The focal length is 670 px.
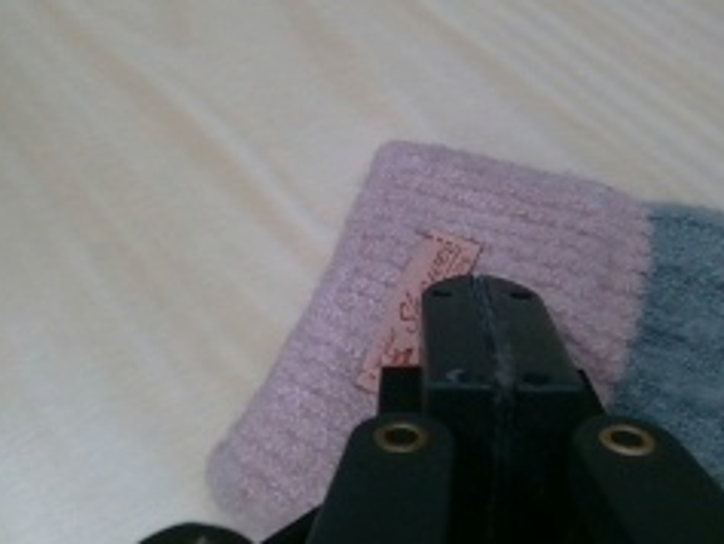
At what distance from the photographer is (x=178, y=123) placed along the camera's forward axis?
0.538ft

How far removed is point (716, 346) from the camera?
0.104 metres

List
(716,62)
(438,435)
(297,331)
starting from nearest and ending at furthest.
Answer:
1. (438,435)
2. (297,331)
3. (716,62)

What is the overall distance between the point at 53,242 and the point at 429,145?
0.087m

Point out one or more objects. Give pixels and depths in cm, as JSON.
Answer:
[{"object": "pink cuff", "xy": [481, 215], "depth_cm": 12.7}]

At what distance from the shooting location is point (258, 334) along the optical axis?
13.5 cm

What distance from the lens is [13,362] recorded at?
0.139 m

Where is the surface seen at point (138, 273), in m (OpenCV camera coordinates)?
(-0.047, 0.000, 0.145)

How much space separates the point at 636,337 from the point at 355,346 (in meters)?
0.047

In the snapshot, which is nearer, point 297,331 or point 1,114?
point 297,331

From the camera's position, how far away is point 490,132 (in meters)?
0.151

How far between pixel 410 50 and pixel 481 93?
0.074 ft

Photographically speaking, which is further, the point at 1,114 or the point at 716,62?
the point at 1,114

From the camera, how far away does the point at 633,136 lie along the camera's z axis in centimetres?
14.6

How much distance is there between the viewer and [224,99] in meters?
0.166

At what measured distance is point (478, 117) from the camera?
0.154 metres

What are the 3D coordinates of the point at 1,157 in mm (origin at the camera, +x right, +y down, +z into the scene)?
(-87, -28, 166)
